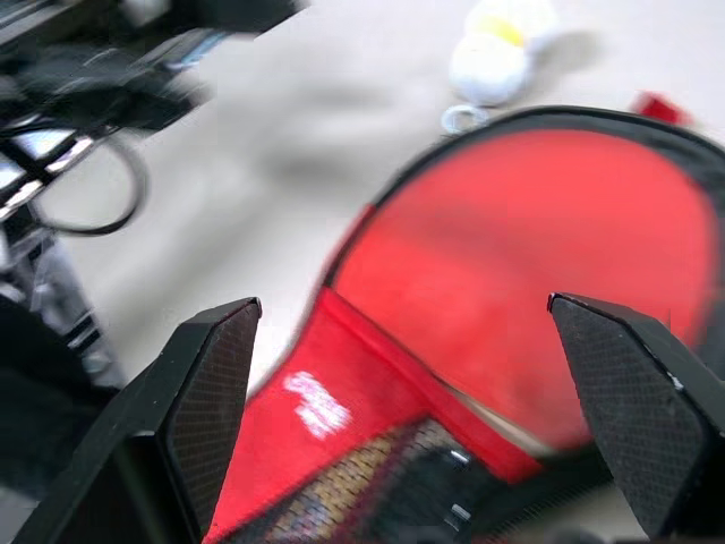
Question: Which is closer: the point at (482, 435), the point at (668, 353)?
Answer: The point at (668, 353)

Question: please estimate depth for the point at (684, 408)
Answer: 0.061 meters

Question: From the camera's viewpoint, is the point at (284, 524) closer in than the point at (352, 365)? True or false?
Answer: True

Question: what depth is the point at (320, 319) at
Answer: 0.242 meters

Question: What is the distance between the camera and the point at (613, 460)?
Answer: 0.078 meters

Question: Determine the distance from the point at (320, 319) to the point at (668, 353).
Answer: 0.187 meters

